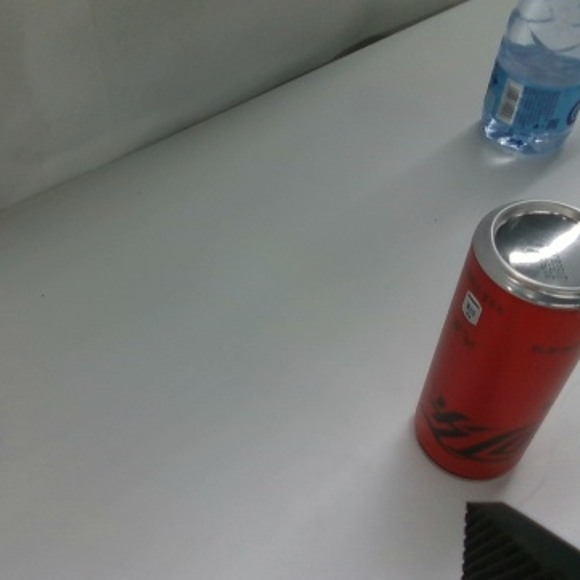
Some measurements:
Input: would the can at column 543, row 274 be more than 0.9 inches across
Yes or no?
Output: Yes.
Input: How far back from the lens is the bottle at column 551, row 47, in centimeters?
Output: Roughly 45.0 centimeters.
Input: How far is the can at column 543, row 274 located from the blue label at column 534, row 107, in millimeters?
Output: Roughly 255 millimeters.
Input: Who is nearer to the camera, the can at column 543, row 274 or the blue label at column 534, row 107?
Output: The can.
